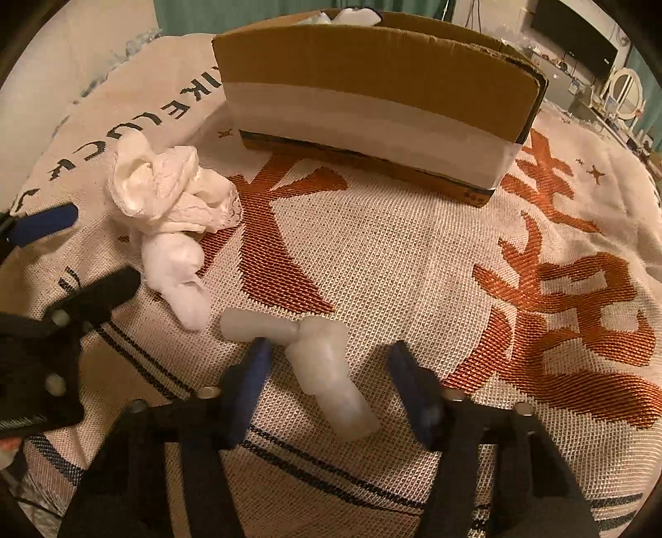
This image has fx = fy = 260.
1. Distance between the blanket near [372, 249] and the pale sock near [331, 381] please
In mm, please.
76
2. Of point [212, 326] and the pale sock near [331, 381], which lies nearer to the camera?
pale sock near [331, 381]
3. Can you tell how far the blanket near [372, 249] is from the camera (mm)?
141
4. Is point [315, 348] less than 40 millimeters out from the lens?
no
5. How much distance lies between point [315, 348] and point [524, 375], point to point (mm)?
114
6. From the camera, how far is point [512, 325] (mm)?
118
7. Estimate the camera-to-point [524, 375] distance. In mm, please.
100
